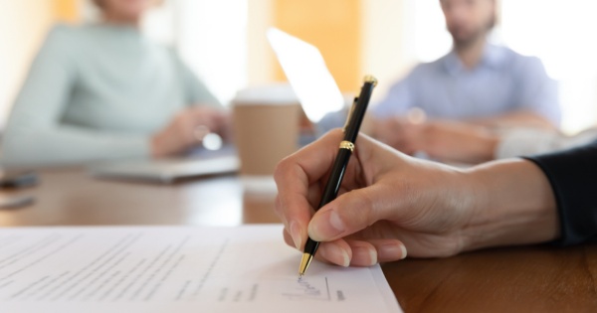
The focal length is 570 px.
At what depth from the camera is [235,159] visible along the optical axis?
125cm

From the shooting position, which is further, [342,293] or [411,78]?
[411,78]

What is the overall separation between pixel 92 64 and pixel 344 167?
150cm

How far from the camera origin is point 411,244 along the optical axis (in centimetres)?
47

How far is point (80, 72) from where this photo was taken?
173 centimetres

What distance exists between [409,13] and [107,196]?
366cm

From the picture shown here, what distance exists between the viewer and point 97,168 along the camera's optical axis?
114 centimetres

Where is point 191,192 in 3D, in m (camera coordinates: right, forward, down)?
(-0.16, 0.88, 0.05)

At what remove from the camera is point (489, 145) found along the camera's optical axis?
1.04 m

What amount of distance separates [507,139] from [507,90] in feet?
4.28

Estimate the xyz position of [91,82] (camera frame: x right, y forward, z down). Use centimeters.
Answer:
(-64, 175, -23)

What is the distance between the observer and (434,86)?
2.35 meters

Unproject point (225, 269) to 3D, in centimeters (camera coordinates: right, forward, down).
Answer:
(-5, 42, 8)

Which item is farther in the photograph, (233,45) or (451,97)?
(233,45)

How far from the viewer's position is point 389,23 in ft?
13.8

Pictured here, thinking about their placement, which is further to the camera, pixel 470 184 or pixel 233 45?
pixel 233 45

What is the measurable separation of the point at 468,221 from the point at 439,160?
61 cm

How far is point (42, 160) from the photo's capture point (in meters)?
1.43

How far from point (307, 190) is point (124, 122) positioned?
1.43 m

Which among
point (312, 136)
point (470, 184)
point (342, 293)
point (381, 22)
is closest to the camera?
point (342, 293)

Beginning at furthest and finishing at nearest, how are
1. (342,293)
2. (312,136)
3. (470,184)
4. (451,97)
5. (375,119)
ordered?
(451,97) > (375,119) > (312,136) > (470,184) > (342,293)

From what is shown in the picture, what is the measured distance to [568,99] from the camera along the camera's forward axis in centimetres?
374

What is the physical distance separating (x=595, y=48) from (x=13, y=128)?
3.39 meters
